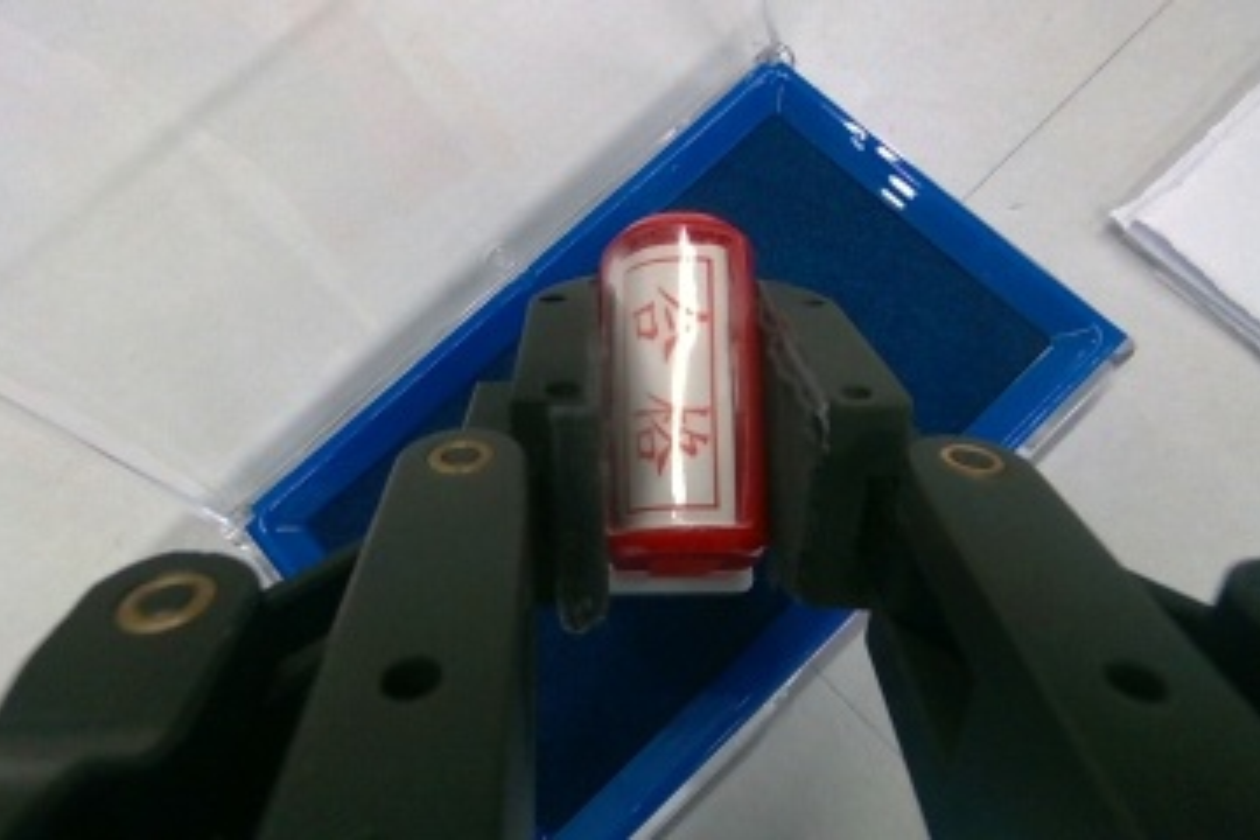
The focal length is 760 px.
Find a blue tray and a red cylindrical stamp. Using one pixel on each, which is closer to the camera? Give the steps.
Blue tray: pixel (992, 341), depth ~ 13.0 cm
Red cylindrical stamp: pixel (680, 393), depth ~ 10.0 cm
Comparison: 10.0 < 13.0
Answer: red cylindrical stamp
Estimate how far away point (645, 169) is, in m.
0.142
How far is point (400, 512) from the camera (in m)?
0.071
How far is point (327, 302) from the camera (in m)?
0.161
